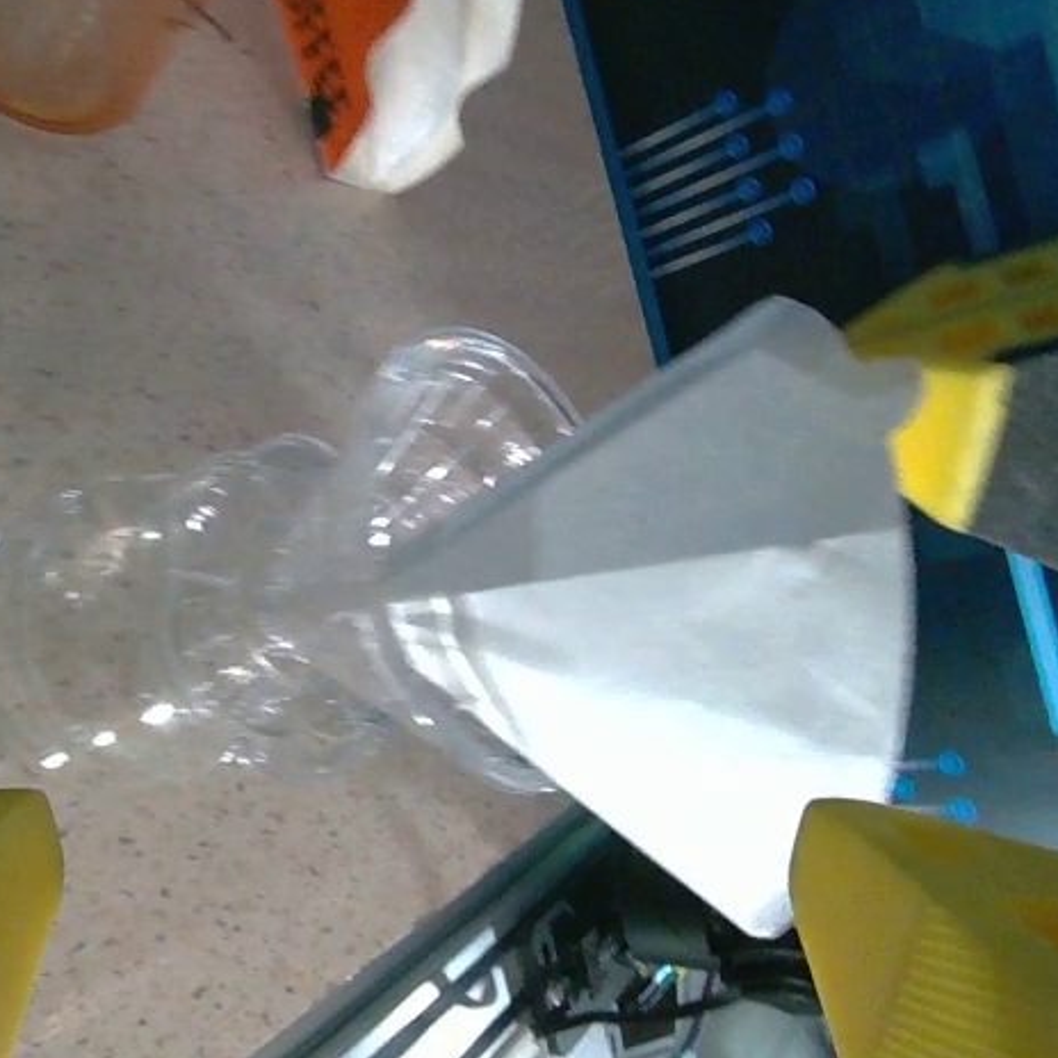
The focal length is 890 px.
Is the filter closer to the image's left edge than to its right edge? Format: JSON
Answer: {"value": "no"}
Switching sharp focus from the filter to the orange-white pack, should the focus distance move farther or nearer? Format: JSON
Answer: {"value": "farther"}
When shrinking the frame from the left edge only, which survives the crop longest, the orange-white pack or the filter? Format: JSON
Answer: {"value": "the filter"}
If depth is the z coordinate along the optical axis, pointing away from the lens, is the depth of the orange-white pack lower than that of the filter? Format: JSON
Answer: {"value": "no"}
